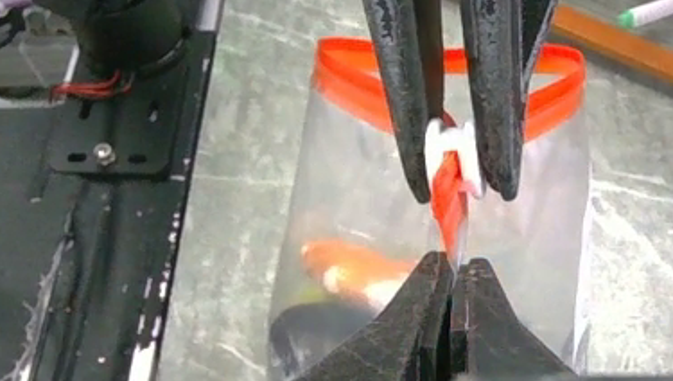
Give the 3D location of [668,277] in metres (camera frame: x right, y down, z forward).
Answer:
(0.196, 0.052, 0.437)

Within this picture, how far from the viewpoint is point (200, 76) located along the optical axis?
0.531 metres

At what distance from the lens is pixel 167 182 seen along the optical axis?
49.4cm

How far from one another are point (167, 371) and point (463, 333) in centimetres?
36.4

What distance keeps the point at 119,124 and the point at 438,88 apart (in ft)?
1.276

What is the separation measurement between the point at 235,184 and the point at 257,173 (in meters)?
0.014

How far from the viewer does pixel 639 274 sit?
439 millimetres

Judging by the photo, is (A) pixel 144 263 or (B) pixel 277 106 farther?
(B) pixel 277 106

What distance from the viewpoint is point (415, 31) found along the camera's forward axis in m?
0.140

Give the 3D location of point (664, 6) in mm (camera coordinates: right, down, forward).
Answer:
(225, -127, 504)

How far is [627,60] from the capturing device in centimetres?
49.1

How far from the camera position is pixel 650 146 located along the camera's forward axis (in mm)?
481

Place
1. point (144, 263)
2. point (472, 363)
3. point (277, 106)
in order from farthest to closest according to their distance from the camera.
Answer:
point (277, 106) > point (144, 263) > point (472, 363)

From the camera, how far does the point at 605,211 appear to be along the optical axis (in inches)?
18.20

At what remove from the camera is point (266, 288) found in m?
0.457

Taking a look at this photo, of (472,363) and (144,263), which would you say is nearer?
(472,363)

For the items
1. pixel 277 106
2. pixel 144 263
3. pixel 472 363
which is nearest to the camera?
pixel 472 363

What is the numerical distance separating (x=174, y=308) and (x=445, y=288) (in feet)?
1.163

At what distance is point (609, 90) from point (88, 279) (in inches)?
13.45

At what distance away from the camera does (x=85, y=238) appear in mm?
478

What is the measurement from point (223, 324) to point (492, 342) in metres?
0.367

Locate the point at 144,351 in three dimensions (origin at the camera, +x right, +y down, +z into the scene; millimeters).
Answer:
(-100, 86, 445)
